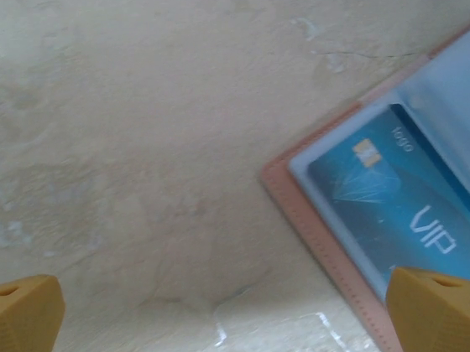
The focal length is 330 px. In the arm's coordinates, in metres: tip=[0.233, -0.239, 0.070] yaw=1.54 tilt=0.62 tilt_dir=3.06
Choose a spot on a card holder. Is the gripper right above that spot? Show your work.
Card holder: at (331, 219)
Spot straight below the gripper: (216, 262)
Gap right in the picture: about 0.051 m
Gap up in the picture: about 0.019 m
Picture right, in the arm's axes = (cos(yaw), sin(yaw)) = (cos(1.54), sin(1.54)) = (0.031, 1.000)
Picture up, in the arm's axes = (-sin(yaw), cos(yaw)) = (-1.000, 0.031)
Move = gap right * picture right + gap up * picture up = 0.051 * (0.031, 1.000) + 0.019 * (-1.000, 0.031) = (-0.017, 0.052) m
Goal = tip + move = (0.233, -0.239) + (-0.017, 0.052) = (0.216, -0.187) m
Length of the move = sqrt((-0.017)^2 + 0.052^2) = 0.055 m
Lined up (within 0.02 m)? 0.055 >= 0.02, so no
